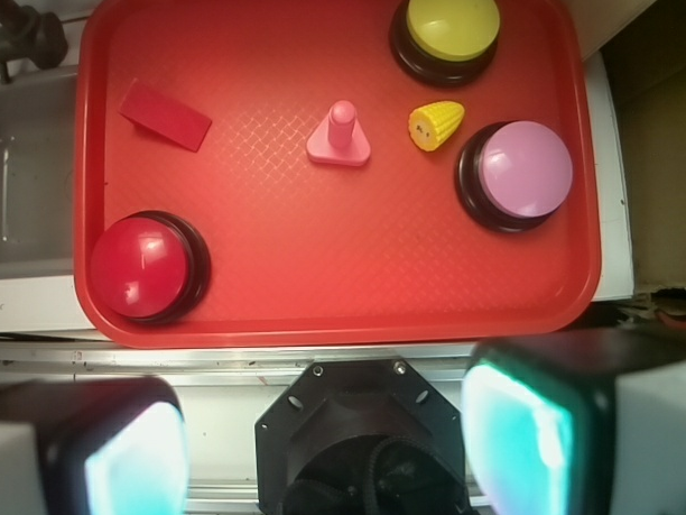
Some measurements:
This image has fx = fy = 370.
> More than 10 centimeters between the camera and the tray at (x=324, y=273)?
Yes
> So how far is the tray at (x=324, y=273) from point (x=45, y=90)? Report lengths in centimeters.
32.0 centimeters
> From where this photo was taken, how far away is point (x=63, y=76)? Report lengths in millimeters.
312 millimeters
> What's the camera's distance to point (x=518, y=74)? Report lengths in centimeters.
31.2 centimeters
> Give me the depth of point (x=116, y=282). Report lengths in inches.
9.9 inches
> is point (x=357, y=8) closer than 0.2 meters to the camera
No
